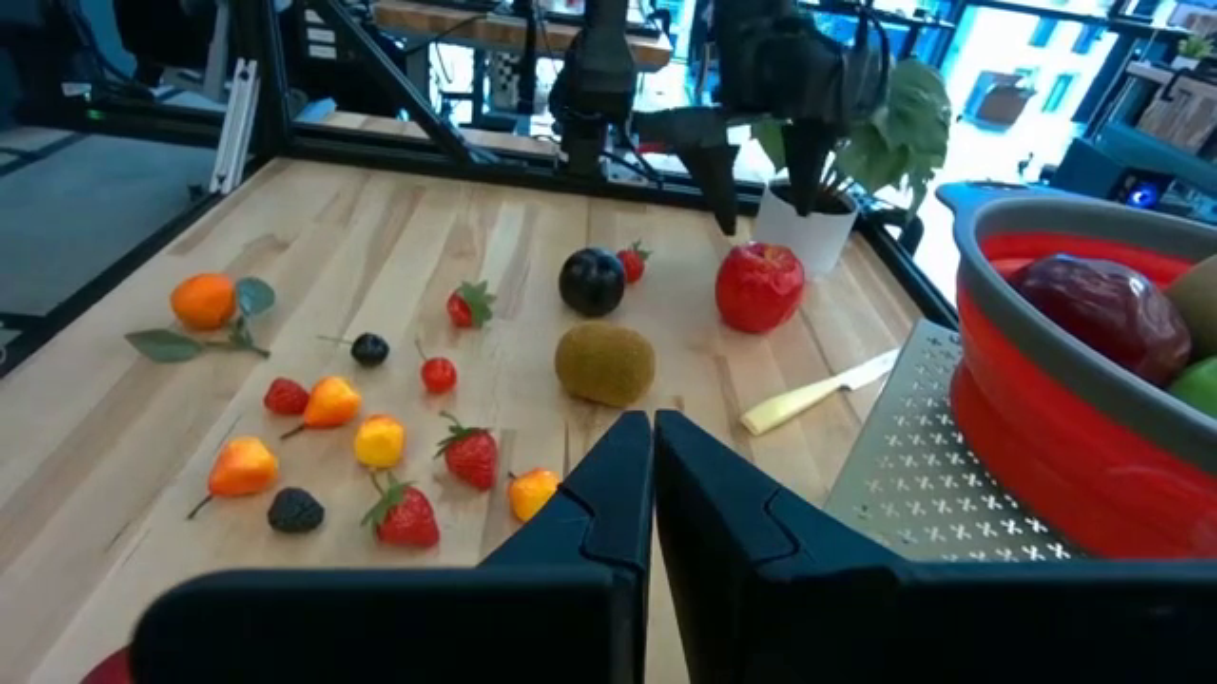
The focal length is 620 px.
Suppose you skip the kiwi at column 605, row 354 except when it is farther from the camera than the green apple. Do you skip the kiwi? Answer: no
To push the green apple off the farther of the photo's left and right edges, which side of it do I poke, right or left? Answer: right
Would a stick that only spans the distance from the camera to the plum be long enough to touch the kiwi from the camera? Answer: no
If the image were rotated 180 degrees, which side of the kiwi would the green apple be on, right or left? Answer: left
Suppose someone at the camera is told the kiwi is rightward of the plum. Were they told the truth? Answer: no
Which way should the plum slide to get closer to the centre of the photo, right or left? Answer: left
